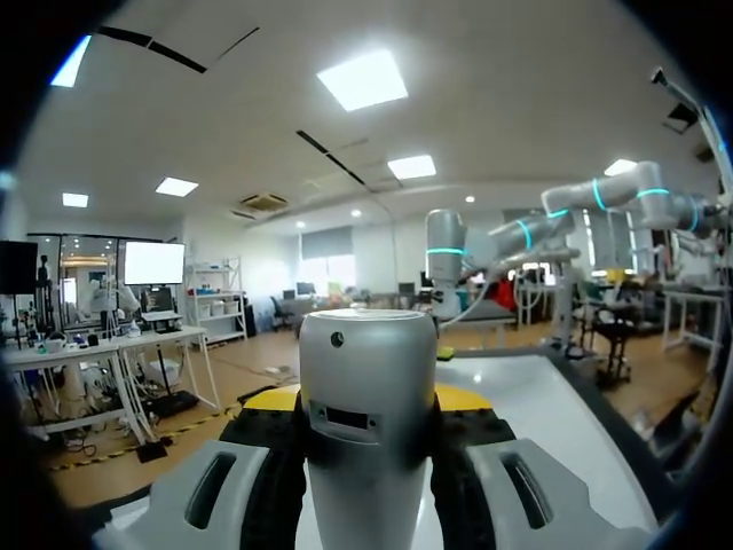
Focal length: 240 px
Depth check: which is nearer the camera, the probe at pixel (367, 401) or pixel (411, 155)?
probe at pixel (367, 401)
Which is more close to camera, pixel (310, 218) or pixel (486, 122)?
pixel (486, 122)
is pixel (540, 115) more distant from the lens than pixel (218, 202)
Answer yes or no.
No
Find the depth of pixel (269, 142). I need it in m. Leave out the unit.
2.21
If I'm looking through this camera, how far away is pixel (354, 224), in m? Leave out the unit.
5.75
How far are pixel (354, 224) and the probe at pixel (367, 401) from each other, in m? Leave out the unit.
5.88
